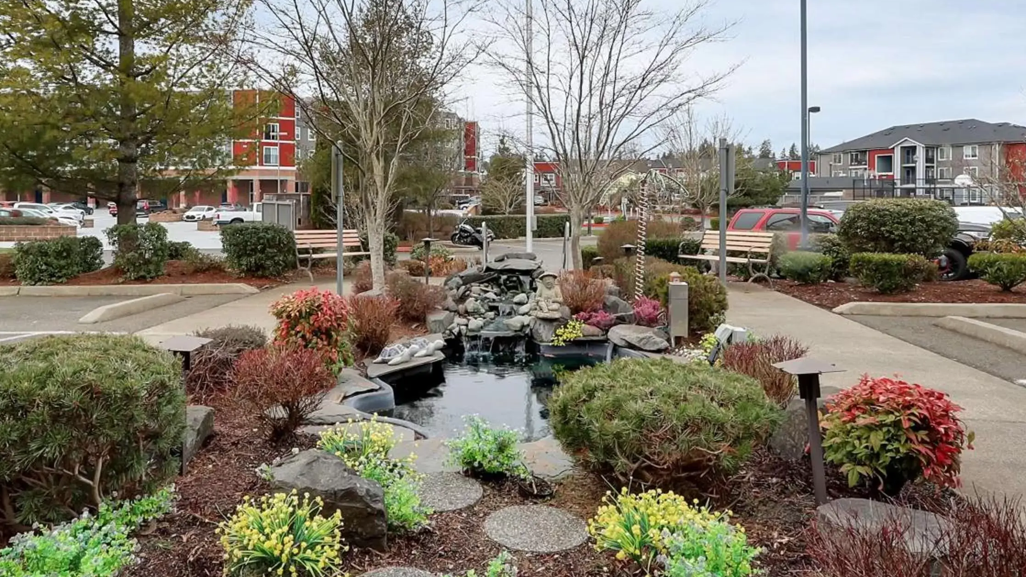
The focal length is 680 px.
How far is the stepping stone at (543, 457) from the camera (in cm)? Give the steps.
Opposite edges: (528, 469), (569, 456)
Physical size ≈ 25.3 cm
Apparent size = √((569 - 528)² + (469 - 456)²) = 43 px
Depth = focal length · physical size / apparent size = 680 · 25.3 / 43 = 400.1 cm
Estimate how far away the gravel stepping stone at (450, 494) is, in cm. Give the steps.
Opposite edges: (419, 494), (482, 488)
Physical size ≈ 32.9 cm
Apparent size = √((482 - 419)² + (494 - 488)²) = 63 px
Depth = focal length · physical size / apparent size = 680 · 32.9 / 63 = 355.1 cm
